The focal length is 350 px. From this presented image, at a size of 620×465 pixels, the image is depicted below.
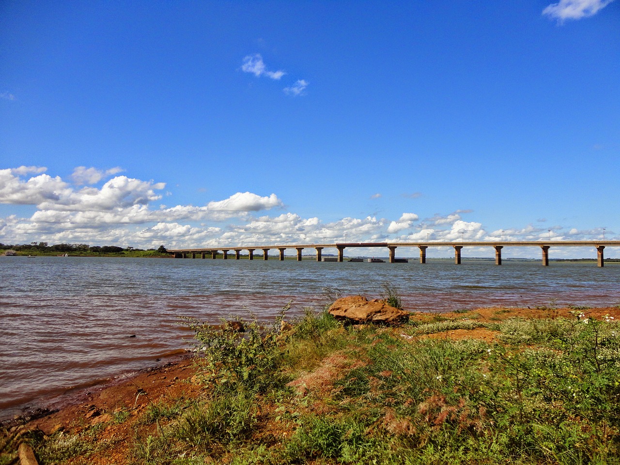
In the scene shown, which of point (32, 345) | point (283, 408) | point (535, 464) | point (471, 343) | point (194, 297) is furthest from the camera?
point (194, 297)

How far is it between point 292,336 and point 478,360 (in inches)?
195

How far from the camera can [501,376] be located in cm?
440

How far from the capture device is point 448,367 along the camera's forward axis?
4848mm

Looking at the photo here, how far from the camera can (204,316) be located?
49.6 feet

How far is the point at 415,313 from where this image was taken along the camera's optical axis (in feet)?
45.3

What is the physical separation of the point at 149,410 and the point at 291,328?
4.63 m

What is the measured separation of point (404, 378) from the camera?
15.5 feet

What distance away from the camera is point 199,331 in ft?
22.8

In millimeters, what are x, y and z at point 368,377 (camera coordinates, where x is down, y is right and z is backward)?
(2221, 894, -5309)

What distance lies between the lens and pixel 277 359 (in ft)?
23.3

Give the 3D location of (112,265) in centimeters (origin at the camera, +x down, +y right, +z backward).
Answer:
(699, -4156, -7300)

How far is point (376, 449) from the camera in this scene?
377 centimetres

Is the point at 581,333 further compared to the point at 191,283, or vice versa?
the point at 191,283

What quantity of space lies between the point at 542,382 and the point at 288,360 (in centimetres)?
440

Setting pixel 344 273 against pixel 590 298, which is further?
pixel 344 273

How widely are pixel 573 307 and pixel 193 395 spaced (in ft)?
55.2

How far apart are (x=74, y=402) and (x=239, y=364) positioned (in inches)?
134

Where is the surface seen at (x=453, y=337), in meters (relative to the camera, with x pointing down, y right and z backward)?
(2.59, 3.53, -8.55)

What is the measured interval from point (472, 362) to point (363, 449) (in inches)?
82.7

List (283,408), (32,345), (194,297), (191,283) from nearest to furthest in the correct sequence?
1. (283,408)
2. (32,345)
3. (194,297)
4. (191,283)

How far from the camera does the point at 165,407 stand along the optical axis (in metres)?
5.72

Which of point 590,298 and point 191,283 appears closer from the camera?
point 590,298
